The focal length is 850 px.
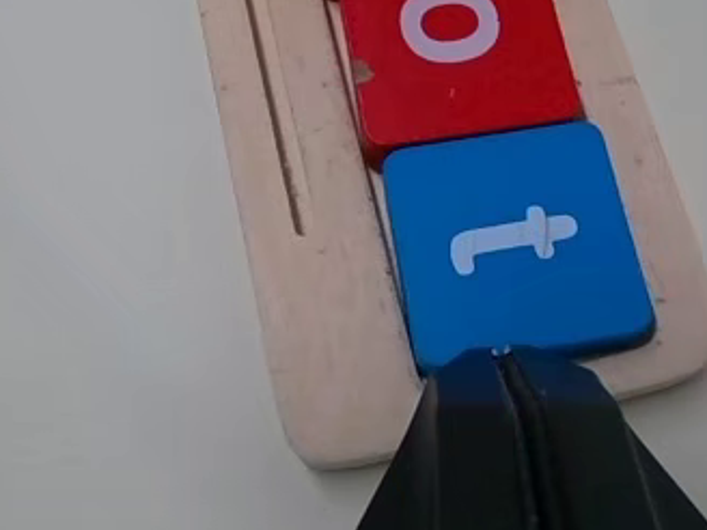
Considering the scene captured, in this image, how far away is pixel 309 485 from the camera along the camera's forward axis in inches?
4.45

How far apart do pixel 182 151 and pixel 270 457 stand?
4.9cm

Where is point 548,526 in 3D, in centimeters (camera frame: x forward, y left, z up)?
(6.3, -1.5, -2.0)

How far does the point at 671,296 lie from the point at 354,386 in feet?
0.143

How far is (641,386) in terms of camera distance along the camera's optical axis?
107mm

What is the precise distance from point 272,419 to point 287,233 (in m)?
0.025

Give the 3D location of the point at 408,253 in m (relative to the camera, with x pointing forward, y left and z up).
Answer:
(0.109, -0.007, 0.001)

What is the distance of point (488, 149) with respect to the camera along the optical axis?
113 millimetres

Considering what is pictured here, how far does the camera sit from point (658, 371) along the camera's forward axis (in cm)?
10.7

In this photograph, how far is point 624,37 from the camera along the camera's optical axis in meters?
0.132

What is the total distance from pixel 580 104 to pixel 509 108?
1.0 cm

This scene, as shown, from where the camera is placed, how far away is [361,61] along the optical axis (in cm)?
11.9

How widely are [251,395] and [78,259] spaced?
0.034m

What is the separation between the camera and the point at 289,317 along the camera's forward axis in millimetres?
112

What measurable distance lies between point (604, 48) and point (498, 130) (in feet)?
0.079

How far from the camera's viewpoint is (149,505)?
0.115 meters

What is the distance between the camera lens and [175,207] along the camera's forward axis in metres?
0.130

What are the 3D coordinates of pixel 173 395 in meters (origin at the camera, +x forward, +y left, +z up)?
(0.120, 0.025, -0.018)
